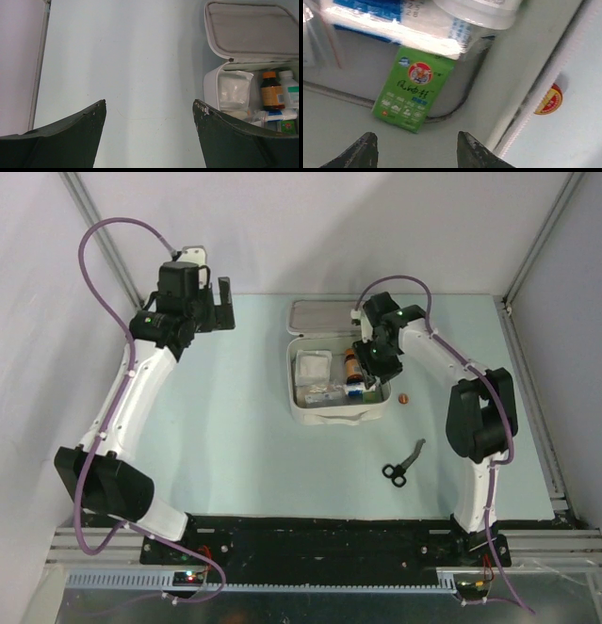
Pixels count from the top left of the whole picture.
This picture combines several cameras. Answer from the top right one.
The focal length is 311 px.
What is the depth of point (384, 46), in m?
0.206
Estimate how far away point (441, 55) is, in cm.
18.2
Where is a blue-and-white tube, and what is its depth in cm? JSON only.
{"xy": [399, 18], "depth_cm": 16.5}
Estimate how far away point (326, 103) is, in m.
0.219
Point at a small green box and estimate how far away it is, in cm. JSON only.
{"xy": [413, 87], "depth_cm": 20.0}
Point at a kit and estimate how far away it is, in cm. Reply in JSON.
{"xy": [448, 151], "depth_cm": 20.3}
